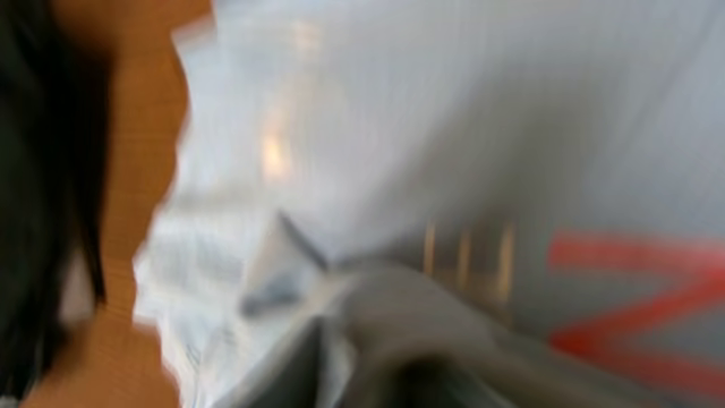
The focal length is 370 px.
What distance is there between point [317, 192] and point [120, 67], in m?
0.157 m
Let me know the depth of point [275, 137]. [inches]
6.5 in
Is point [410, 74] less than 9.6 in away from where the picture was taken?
yes
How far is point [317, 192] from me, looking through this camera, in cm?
15.8 cm
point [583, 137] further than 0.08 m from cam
yes
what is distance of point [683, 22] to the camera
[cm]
10.4 cm
